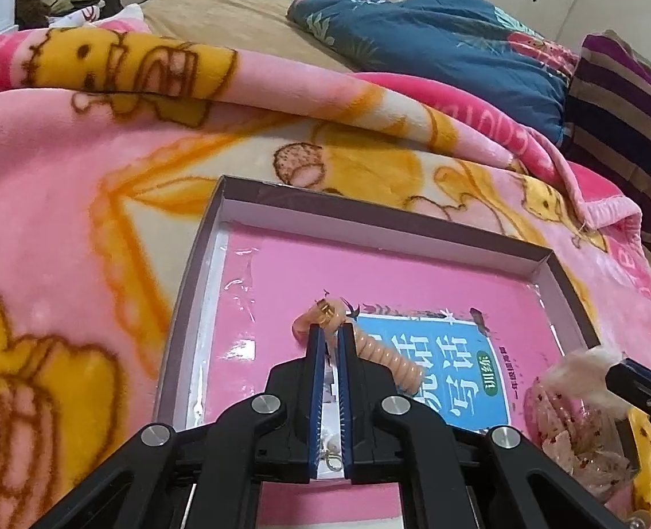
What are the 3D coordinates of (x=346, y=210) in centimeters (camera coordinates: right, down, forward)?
(1.5, -3.8, 24.7)

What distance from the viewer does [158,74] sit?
25.6cm

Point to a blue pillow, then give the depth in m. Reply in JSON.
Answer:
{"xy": [439, 35], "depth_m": 0.501}

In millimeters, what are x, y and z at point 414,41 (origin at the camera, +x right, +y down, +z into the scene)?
(153, -384, 507)

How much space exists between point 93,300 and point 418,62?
1.861ft

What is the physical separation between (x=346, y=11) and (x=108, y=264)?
673 millimetres

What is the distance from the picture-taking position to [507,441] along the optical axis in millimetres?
64

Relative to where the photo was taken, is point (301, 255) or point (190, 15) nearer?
point (301, 255)

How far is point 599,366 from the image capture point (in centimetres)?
17.6

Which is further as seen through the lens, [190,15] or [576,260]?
[190,15]

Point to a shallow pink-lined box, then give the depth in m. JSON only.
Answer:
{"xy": [530, 327], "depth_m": 0.266}

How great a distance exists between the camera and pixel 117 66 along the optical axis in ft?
0.775

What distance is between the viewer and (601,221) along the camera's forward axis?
0.429 meters

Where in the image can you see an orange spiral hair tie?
(388, 352)

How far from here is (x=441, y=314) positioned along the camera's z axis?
243 mm

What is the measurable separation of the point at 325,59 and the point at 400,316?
581 mm

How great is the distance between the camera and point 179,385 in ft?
0.476

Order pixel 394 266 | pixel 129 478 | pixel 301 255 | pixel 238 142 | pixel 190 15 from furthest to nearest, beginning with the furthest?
pixel 190 15
pixel 238 142
pixel 394 266
pixel 301 255
pixel 129 478

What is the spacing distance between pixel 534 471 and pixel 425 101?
0.455 m

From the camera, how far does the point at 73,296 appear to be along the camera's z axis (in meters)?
0.168
